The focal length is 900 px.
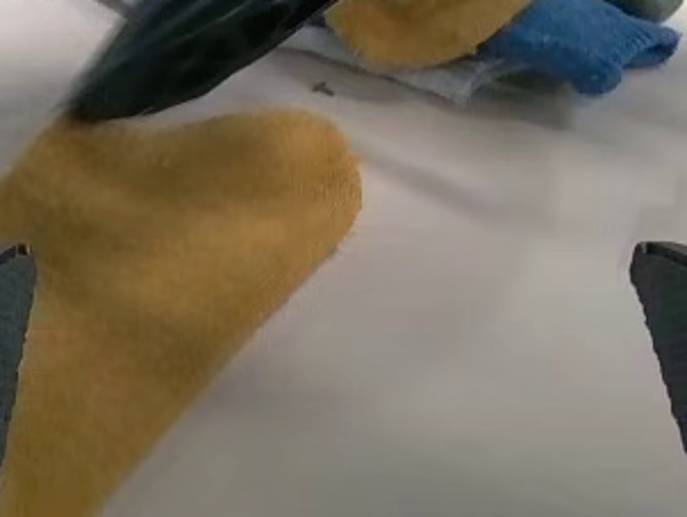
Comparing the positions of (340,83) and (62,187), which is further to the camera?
(340,83)

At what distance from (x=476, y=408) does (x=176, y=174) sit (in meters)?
0.093

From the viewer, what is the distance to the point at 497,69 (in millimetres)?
288

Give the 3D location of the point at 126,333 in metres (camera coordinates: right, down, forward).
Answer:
(-0.048, 0.017, 0.195)

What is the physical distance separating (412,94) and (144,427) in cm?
15.4

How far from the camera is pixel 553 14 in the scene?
0.282m

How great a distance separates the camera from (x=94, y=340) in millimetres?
192

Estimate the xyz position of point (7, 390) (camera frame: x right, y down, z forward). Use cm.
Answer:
(-3.6, 1.4, 9.3)

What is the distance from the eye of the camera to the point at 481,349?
21.7cm

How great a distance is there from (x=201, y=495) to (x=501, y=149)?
14.8cm

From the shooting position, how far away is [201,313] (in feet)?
0.661

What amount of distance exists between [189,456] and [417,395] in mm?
53

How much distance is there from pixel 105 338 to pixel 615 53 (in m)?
0.182

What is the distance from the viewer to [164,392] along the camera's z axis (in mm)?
189

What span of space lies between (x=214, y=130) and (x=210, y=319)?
0.187 feet

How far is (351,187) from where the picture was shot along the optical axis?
23.7 centimetres

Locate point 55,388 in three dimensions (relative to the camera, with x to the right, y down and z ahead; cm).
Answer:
(-5.9, 2.7, 18.1)

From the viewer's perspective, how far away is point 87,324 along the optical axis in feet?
0.637

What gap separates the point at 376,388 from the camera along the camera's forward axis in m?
0.204
